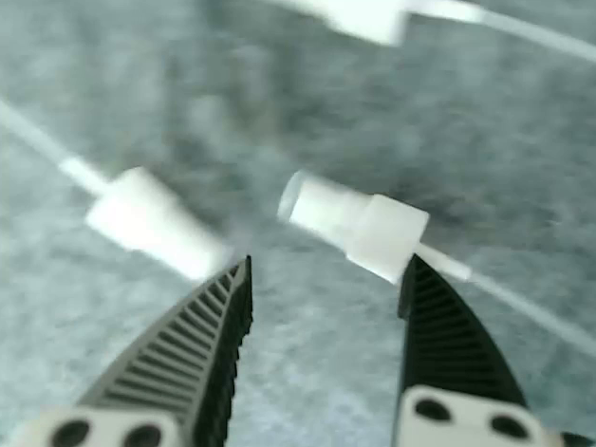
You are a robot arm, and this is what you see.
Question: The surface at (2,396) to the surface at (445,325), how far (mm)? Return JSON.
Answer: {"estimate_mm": 184}

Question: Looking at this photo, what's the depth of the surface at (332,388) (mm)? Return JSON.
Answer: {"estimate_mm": 157}

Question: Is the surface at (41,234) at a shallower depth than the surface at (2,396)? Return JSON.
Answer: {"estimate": true}

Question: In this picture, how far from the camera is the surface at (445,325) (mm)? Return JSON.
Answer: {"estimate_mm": 98}

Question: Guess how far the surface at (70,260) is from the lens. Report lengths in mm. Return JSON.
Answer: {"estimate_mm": 154}

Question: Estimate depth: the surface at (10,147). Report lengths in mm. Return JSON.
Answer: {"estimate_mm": 141}

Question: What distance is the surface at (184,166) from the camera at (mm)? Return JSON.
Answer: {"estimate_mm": 138}

